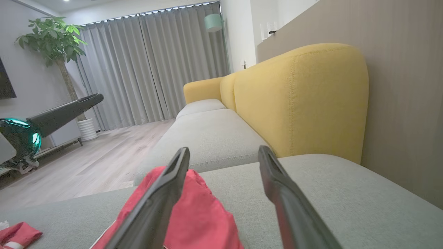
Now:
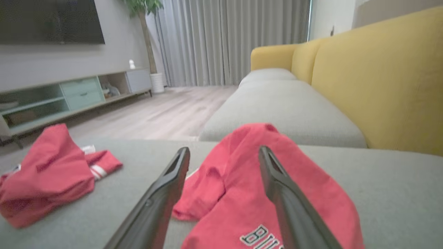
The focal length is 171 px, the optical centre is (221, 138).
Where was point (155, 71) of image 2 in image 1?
[84, 117]
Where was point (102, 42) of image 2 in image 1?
[13, 96]
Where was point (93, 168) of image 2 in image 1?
[6, 245]
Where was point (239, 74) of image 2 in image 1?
[177, 107]
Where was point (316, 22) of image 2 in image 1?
[232, 58]
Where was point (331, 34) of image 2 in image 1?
[244, 67]
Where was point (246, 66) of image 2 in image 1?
[182, 100]
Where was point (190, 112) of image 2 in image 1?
[129, 154]
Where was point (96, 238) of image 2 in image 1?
out of view
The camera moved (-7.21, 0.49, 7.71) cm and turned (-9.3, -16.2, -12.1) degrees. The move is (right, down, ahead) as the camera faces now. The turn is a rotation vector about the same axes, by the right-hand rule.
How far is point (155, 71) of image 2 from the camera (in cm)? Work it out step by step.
Same point in image 1: (84, 117)
Lens distortion: small
Corrected for the turn = (84, 117) rotated by (9.3, 16.2, 12.1) degrees = (155, 73)
Shift in y = 73 - 71 = 2 px, too small to triangulate
Estimated depth ≈ 318.2 cm
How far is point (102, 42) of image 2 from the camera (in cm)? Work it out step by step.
Same point in image 1: (13, 96)
Lens distortion: too large to triangulate
Estimated depth ≈ 229.9 cm
